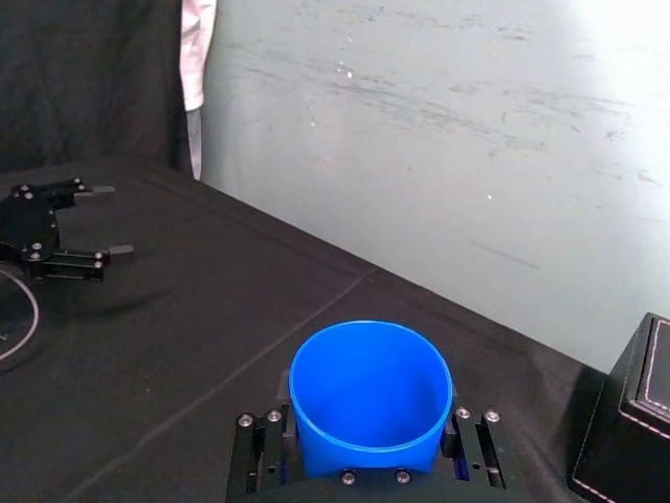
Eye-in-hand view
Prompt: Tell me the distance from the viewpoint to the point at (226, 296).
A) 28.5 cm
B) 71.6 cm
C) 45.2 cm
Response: C)

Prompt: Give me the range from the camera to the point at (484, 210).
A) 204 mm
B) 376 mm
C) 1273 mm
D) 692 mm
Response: D)

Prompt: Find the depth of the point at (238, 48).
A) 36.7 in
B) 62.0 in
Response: A)

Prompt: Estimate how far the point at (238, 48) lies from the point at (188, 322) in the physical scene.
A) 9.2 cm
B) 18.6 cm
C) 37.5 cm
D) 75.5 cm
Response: D)

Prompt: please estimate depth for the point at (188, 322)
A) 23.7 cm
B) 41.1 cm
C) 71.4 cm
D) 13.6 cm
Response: B)

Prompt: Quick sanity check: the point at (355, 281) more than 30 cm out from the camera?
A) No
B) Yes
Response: B)

